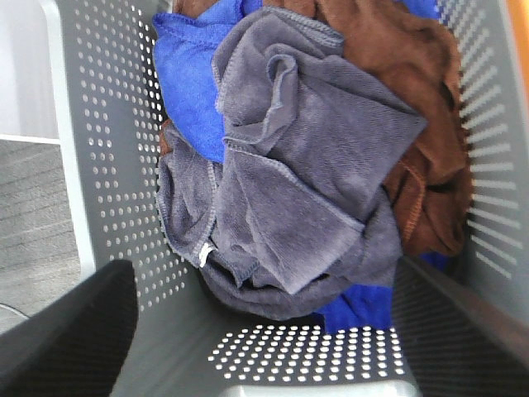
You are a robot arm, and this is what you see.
How far away along the pointing direction is the blue cloth near 188,41 from the gripper fingertips? Answer in a sentence.
=> Depth-wise, along the approach, the blue cloth near 188,41 lies in front of the fingers by 253 millimeters.
Looking at the image, is the blue cloth near 188,41 situated on the gripper's left or right? Answer in a sentence.
=> For alignment with the blue cloth near 188,41, the direction of travel is left.
Checking alignment with the brown cloth near 408,50: does the arm go left or right? Answer in a sentence.
=> To line up with the brown cloth near 408,50, the gripper must shift right.
